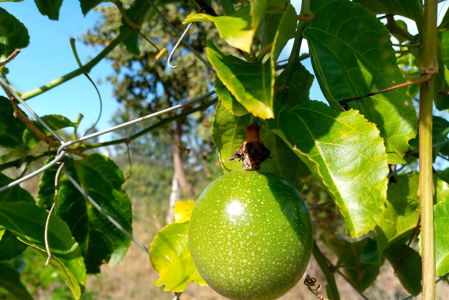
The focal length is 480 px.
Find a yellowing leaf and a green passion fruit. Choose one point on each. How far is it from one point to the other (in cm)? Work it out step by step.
Yellowing leaf: pixel (245, 81), depth: about 21.1 cm
Green passion fruit: pixel (251, 236), depth: about 25.0 cm
Offset in the image plane: about 7.1 cm
Depth offset = 25.0 - 21.1 = 3.9 cm
Distance = sqrt(offset in the image plane^2 + depth offset^2) = sqrt(7.1^2 + 3.9^2) = 8.1 cm
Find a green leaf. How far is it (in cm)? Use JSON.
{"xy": [340, 158], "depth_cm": 22.2}
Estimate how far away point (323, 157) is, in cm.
22.3
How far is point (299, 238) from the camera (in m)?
0.253
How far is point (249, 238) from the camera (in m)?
0.250
